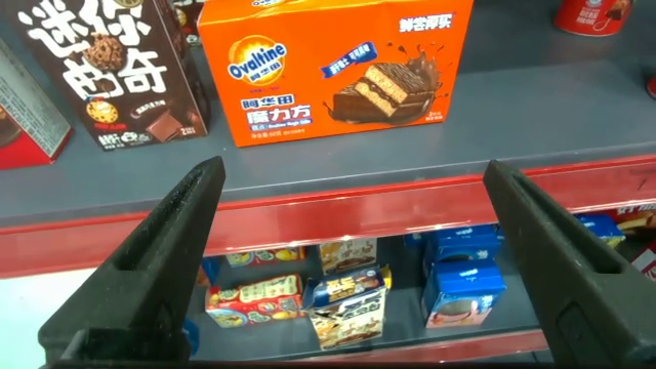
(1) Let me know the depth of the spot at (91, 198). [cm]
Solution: 25.7 cm.
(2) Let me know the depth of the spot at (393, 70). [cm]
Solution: 24.2 cm.
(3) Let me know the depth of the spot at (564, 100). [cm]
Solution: 29.8 cm.
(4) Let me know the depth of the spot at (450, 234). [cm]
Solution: 54.2 cm.
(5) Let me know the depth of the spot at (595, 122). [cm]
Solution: 27.8 cm.
